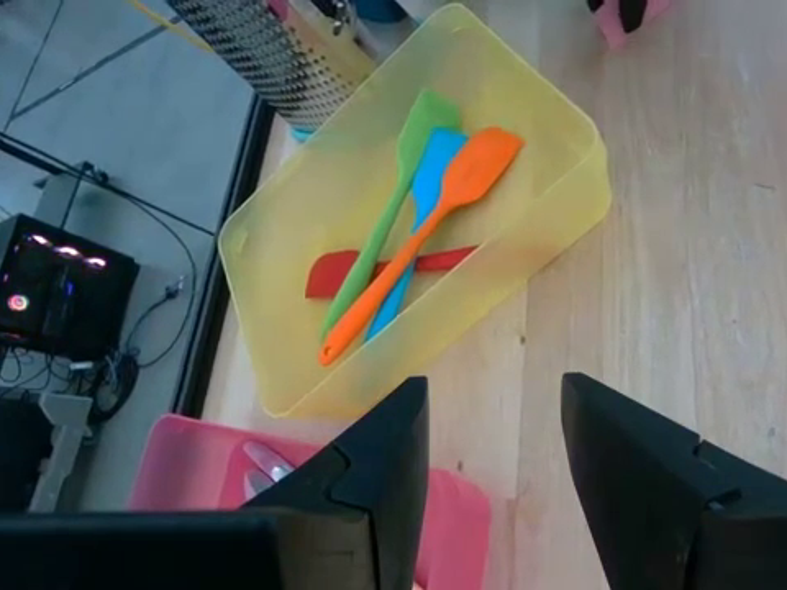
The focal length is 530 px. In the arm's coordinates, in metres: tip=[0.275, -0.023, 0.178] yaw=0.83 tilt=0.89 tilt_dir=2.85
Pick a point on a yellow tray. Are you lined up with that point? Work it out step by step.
Yellow tray: at (310, 212)
Spot straight below the gripper: (644, 478)
Offset right in the picture ≈ -0.212 m
Offset up in the picture ≈ 0.207 m
Picture right, in the arm's axes = (cos(yaw), sin(yaw)) = (cos(0.83), sin(0.83)) = (0.675, 0.738)
Picture up, in the arm's axes = (-sin(yaw), cos(yaw)) = (-0.738, 0.675)
Move = offset right * picture right + offset up * picture up = -0.212 * (0.675, 0.738) + 0.207 * (-0.738, 0.675) = (-0.296, -0.017) m
New position = tip + move = (0.275, -0.023) + (-0.296, -0.017) = (-0.021, -0.040) m
Distance to move = sqrt((-0.296)^2 + (-0.017)^2) = 0.296 m
Lined up (within 0.02 m)? 0.296 >= 0.02, so no
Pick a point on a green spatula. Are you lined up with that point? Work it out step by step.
Green spatula: at (433, 113)
Spot straight below the gripper: (644, 478)
Offset right in the picture ≈ -0.095 m
Offset up in the picture ≈ 0.243 m
Picture right, in the arm's axes = (cos(yaw), sin(yaw)) = (cos(0.83), sin(0.83)) = (0.675, 0.738)
Picture up, in the arm's axes = (-sin(yaw), cos(yaw)) = (-0.738, 0.675)
Move = offset right * picture right + offset up * picture up = -0.095 * (0.675, 0.738) + 0.243 * (-0.738, 0.675) = (-0.243, 0.094) m
New position = tip + move = (0.275, -0.023) + (-0.243, 0.094) = (0.032, 0.071) m
Distance to move = sqrt((-0.243)^2 + 0.094^2) = 0.261 m
Lined up (within 0.02 m)? 0.261 >= 0.02, so no
